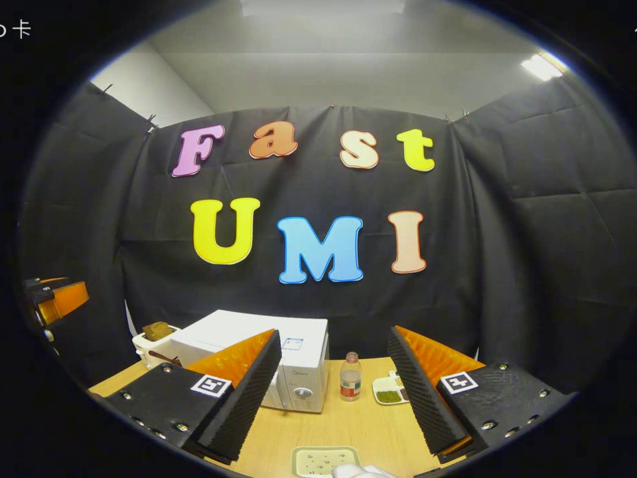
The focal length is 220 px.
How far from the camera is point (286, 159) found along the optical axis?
885 mm

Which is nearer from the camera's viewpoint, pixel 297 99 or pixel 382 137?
pixel 382 137

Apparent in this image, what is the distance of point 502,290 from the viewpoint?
58.7 centimetres

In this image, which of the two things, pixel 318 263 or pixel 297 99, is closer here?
pixel 318 263

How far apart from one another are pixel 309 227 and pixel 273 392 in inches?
26.94

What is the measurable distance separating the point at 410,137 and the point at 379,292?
2.899 ft

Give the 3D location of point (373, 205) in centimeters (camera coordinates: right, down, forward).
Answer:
(23.3, -16.4, 88.0)

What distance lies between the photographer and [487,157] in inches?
25.91

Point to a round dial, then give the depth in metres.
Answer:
(303, 393), 0.364 metres

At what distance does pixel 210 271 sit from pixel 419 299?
0.94 meters

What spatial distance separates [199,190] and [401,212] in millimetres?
931

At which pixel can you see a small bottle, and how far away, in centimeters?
(350, 377), 44.8 centimeters

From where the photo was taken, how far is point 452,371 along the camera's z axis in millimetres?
69

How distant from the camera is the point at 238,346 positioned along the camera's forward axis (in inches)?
4.32

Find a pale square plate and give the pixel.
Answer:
(321,459)

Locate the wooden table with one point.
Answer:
[365,425]

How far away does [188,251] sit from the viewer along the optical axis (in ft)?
2.76

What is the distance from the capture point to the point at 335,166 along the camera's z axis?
890 mm

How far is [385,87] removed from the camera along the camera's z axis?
1.37 meters

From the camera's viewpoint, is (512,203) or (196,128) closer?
(512,203)

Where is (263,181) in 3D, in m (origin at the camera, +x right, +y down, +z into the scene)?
(-0.239, -0.281, 0.871)

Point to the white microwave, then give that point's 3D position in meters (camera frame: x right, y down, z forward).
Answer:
(299, 358), at (-0.046, 0.294, 0.394)
